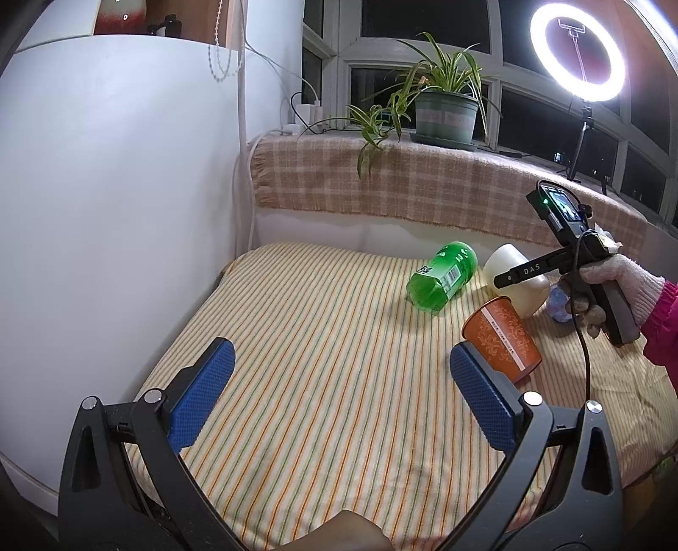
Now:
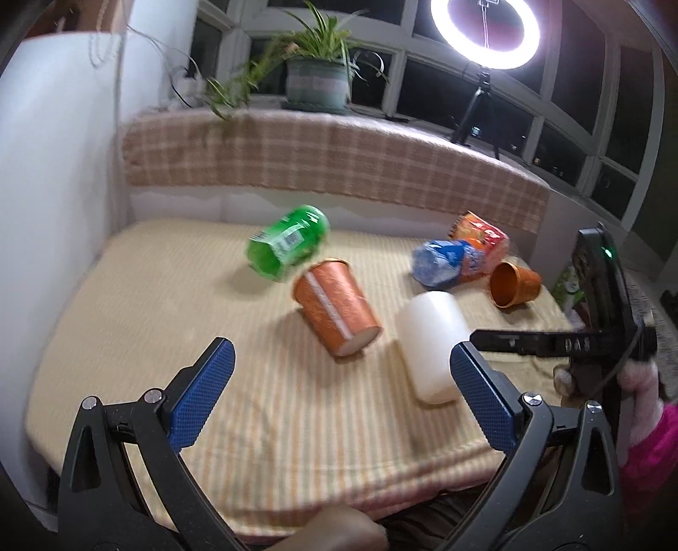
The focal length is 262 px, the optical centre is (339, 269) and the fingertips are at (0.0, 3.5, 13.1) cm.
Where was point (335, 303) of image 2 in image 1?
[510, 338]
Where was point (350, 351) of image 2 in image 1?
[519, 381]
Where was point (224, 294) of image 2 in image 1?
[384, 325]
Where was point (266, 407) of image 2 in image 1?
[445, 438]
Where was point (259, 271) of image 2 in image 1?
[416, 304]
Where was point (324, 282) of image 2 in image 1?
[499, 317]
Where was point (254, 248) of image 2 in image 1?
[414, 281]
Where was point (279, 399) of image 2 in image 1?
[455, 430]
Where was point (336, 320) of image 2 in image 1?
[512, 353]
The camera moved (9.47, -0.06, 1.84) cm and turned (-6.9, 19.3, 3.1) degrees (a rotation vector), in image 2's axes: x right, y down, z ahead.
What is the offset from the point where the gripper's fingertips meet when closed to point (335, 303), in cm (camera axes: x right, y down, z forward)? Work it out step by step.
Match in image 1: (510, 338)
Lens distortion: too large to triangulate
Estimated depth ≈ 24.4 cm
Right of the camera = (x − centre x) × depth ÷ focal length = (335 − 339) × 24.4 ÷ 262 = -0.4 cm
Down from the camera = (y − centre y) × depth ÷ focal length = (303 − 269) × 24.4 ÷ 262 = 3.2 cm
From the fingertips = (right, down, depth) − fingertips = (-0.4, 3.2, 24.4) − (0.0, 3.5, 13.1) = (-0.4, -0.3, 11.3) cm
Between the fingers? no
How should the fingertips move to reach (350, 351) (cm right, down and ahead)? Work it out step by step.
Match in image 1: (519, 381)
Lens distortion: too large to triangulate
Estimated depth ≈ 25.5 cm
Right of the camera ≈ 1.1 cm
Down from the camera ≈ 8.3 cm
From the fingertips = (right, down, depth) − fingertips = (1.1, 8.3, 25.5) − (0.0, 3.5, 13.1) = (1.1, 4.8, 12.4) cm
Between the fingers? no
